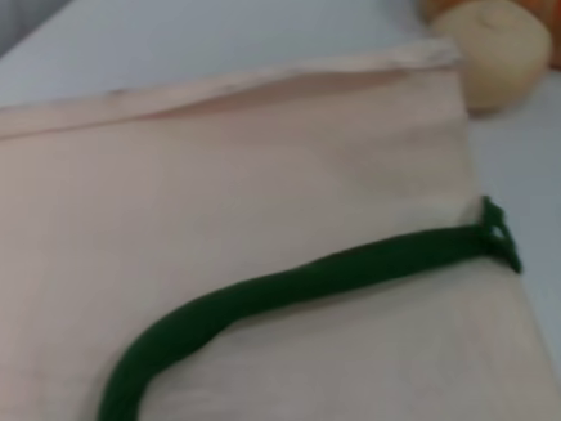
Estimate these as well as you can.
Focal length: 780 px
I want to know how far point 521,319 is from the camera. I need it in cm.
31.4
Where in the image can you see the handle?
279,292
